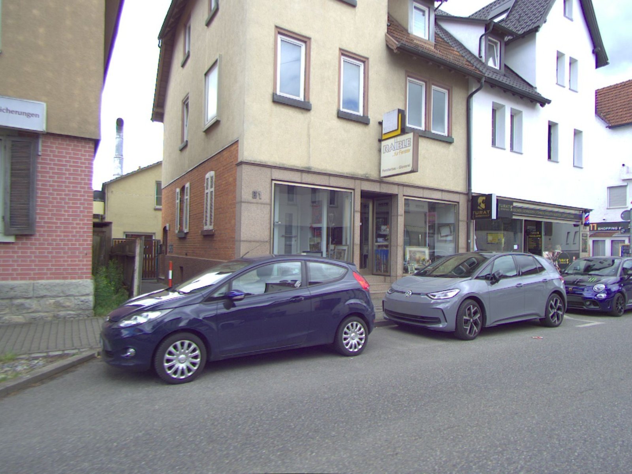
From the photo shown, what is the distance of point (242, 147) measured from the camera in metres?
9.23

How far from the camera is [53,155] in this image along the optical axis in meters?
7.17

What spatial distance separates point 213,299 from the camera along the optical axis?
4.74 metres

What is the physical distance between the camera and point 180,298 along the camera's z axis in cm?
452

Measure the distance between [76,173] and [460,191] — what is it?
448 inches

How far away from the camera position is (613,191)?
923 inches

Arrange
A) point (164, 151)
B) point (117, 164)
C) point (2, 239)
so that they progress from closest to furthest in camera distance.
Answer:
point (2, 239)
point (164, 151)
point (117, 164)

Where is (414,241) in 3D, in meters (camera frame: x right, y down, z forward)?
(3.47, 0.16, 13.90)

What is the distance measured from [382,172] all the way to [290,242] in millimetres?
3380

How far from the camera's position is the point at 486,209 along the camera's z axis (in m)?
13.1

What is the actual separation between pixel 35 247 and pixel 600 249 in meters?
27.8

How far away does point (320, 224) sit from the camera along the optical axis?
36.9 ft

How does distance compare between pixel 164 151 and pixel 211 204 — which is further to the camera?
pixel 164 151

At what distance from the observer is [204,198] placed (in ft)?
38.5

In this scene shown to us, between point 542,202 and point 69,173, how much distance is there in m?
16.4

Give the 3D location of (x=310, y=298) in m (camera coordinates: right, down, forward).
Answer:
(-0.08, 0.82, 5.35)

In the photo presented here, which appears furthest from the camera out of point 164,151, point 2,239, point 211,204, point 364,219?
point 164,151

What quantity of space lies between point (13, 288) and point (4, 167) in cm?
207

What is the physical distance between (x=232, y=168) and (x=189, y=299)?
570cm

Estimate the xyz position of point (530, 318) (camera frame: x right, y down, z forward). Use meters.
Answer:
(4.91, 1.80, 9.12)

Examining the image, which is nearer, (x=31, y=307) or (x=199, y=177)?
(x=31, y=307)

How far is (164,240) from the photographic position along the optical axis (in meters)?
17.2
